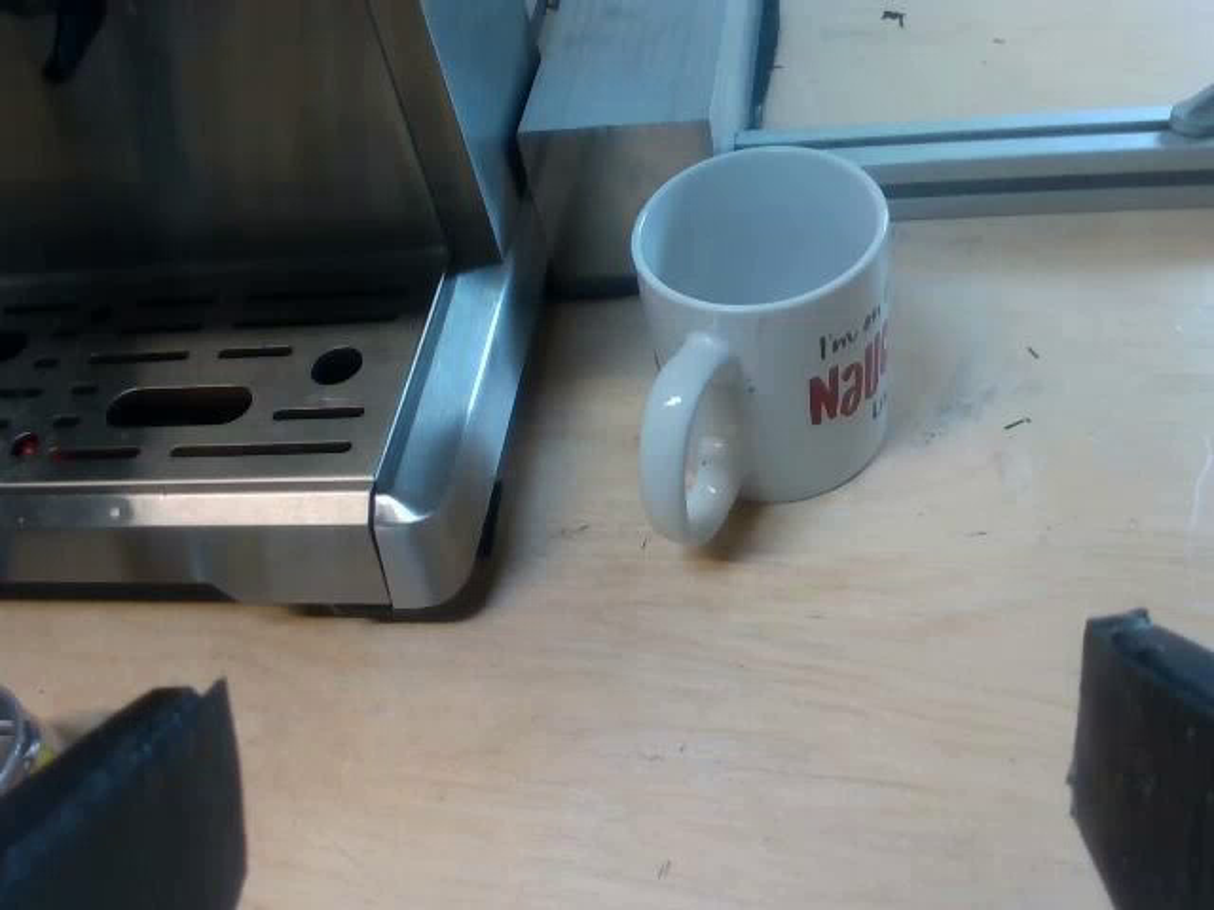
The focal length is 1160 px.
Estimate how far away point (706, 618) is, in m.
0.389
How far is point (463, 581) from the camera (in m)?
0.395
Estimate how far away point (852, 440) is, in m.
0.400
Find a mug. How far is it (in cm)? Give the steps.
Location: (761, 247)
Edges: (757, 150), (770, 501)
Size in pixels = √((770 − 757)² + (501 − 150)²) = 351 px
True size ≈ 12.0 cm
Distance from the camera = focal length × true size ÷ size in pixels = 1160 × 12.0 ÷ 351 = 39.7 cm
